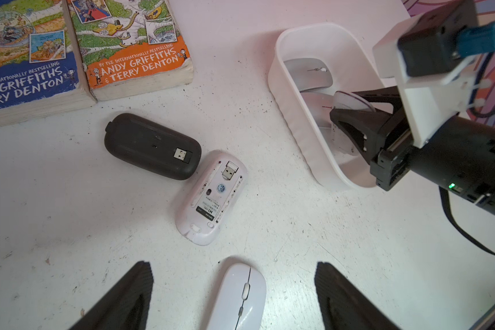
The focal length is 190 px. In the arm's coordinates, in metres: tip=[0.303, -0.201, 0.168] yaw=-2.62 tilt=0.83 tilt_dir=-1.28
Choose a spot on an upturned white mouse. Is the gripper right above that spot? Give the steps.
Upturned white mouse: pixel (211, 198)
Where the gripper would land: (209, 250)
Offset right in the picture ≈ -0.002 m
Offset up in the picture ≈ 0.057 m
Picture right, in the arm's axes = (cos(yaw), sin(yaw)) = (cos(-2.62), sin(-2.62)) = (-0.867, -0.498)
Picture up, in the arm's axes = (-sin(yaw), cos(yaw)) = (0.498, -0.867)
Move = offset right × picture right + offset up × picture up = -0.002 × (-0.867, -0.498) + 0.057 × (0.498, -0.867) = (0.030, -0.048) m
Target = tip + move = (0.303, -0.201) + (0.030, -0.048) = (0.333, -0.249) m
Length of the move = √(0.030² + (-0.048)²) = 0.057 m
Lined up (within 0.02 m)? 0.057 ≥ 0.02, so no
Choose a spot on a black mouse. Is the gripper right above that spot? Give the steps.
Black mouse: pixel (151, 145)
Where the gripper would land: (209, 250)
Offset right in the picture ≈ -0.077 m
Offset up in the picture ≈ 0.112 m
Picture right, in the arm's axes = (cos(yaw), sin(yaw)) = (cos(-2.62), sin(-2.62)) = (-0.867, -0.498)
Picture up, in the arm's axes = (-sin(yaw), cos(yaw)) = (0.498, -0.867)
Move = offset right × picture right + offset up × picture up = -0.077 × (-0.867, -0.498) + 0.112 × (0.498, -0.867) = (0.123, -0.059) m
Target = tip + move = (0.303, -0.201) + (0.123, -0.059) = (0.426, -0.260) m
Length of the move = √(0.123² + (-0.059)²) = 0.136 m
Lined up (within 0.02 m)? 0.136 ≥ 0.02, so no
